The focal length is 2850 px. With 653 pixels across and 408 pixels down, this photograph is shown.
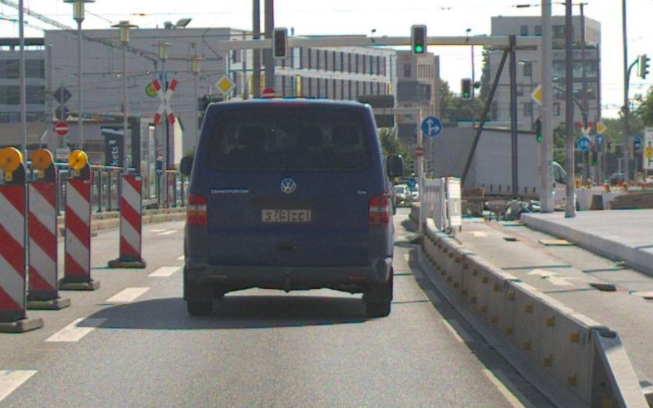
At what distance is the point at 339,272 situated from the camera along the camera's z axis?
79.9 feet

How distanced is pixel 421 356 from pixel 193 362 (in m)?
1.77

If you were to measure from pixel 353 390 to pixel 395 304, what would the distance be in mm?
7865

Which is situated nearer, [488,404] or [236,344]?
[488,404]

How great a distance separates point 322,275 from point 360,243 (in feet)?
1.38

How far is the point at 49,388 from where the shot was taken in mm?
17243

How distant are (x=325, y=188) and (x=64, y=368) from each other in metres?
6.01

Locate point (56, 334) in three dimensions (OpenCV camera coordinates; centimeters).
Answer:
(-211, 101, 2224)

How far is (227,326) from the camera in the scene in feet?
76.5

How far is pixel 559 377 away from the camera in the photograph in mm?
18119

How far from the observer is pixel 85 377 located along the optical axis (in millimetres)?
17966

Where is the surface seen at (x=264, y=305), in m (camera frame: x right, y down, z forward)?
(-0.57, 0.93, 26.34)

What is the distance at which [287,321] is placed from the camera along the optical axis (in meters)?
23.7

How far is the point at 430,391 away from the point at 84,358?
3.16 meters

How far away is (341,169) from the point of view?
24.4m

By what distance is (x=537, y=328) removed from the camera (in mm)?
20327

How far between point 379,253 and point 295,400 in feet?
25.9

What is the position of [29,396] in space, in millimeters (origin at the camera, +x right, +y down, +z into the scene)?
(-1738, 1122, 16682)

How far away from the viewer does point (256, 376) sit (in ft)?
59.7
